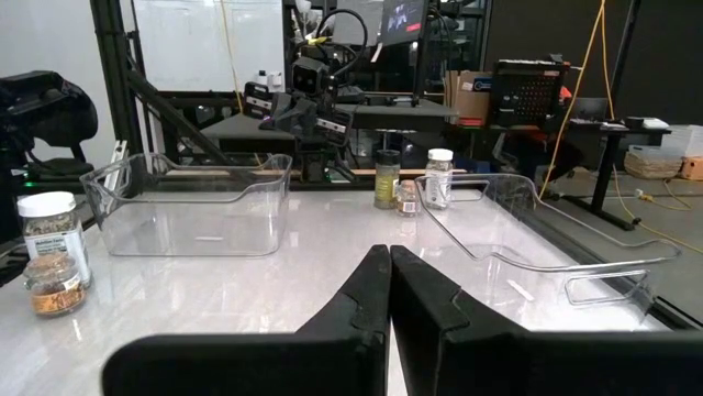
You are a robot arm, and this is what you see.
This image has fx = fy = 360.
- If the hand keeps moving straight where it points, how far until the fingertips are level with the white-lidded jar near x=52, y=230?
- 231 millimetres.
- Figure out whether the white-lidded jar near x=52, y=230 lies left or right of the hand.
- Left.
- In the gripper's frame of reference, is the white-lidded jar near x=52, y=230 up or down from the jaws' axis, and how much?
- Down 102 millimetres.
